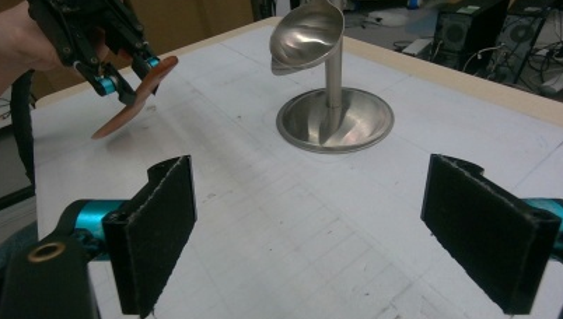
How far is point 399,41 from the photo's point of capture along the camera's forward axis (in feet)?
6.73

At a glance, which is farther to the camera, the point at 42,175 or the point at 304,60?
the point at 42,175

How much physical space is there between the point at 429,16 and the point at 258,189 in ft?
8.45

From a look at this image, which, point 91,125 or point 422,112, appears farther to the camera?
point 91,125

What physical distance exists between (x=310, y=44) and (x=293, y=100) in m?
0.16

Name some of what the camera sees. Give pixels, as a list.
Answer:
- tilted spatula (128, 111)

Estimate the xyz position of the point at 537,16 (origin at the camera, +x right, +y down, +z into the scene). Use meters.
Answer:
(1.080, -0.607, 1.299)

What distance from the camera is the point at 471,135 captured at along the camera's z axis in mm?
338

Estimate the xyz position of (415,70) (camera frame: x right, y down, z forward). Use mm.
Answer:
(208, -139, 476)

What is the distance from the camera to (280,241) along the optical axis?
0.26 meters

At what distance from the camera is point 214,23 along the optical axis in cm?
189.6

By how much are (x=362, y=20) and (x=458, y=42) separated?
46.28 inches

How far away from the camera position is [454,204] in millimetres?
86

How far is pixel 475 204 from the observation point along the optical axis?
0.08 meters

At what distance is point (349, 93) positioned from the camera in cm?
41.5

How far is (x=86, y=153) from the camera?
1.315 feet

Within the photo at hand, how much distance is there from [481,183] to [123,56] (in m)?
0.35

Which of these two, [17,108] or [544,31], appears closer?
[17,108]
